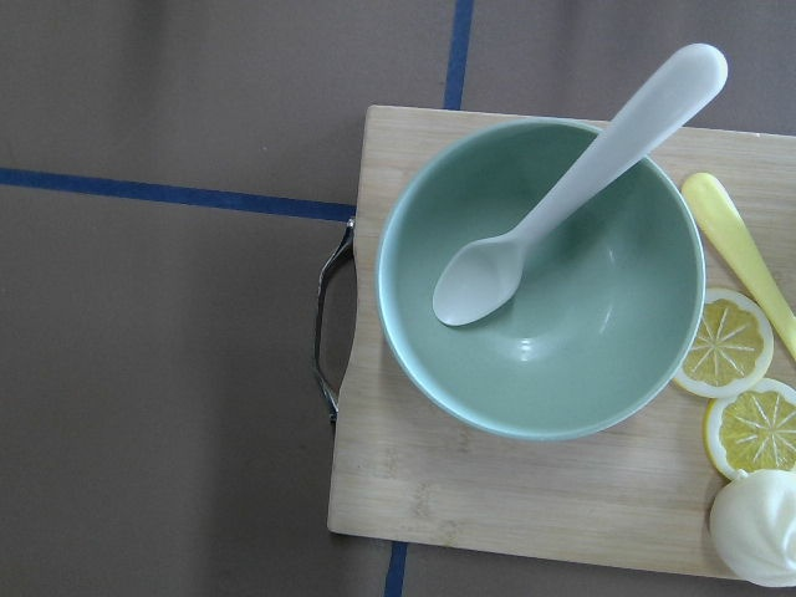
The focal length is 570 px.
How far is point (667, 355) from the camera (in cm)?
24.1
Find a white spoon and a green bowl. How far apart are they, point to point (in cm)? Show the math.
White spoon: at (481, 276), depth: about 28.0 cm
Green bowl: at (592, 336), depth: about 28.0 cm
Offset across the image: about 6.1 cm
Depth offset = 28.0 - 28.0 = 0.0 cm
Total distance = sqrt(offset across the image^2 + depth offset^2) = sqrt(6.1^2 + 0.0^2) = 6.1 cm
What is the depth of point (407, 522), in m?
0.318
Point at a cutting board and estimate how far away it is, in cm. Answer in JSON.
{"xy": [620, 496], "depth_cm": 31.2}
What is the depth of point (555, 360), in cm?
28.3
